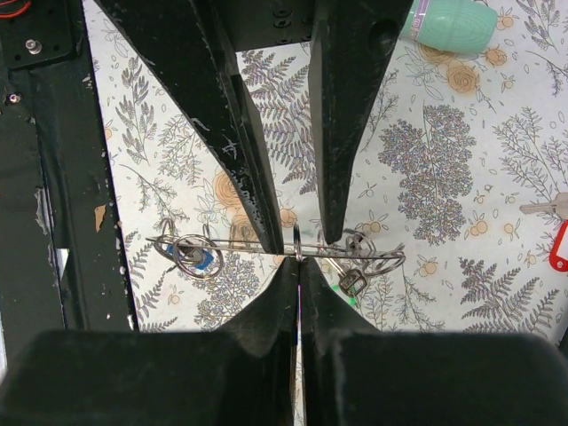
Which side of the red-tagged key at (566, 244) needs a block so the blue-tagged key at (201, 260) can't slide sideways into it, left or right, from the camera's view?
left

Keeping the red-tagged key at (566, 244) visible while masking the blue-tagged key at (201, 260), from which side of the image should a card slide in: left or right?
left

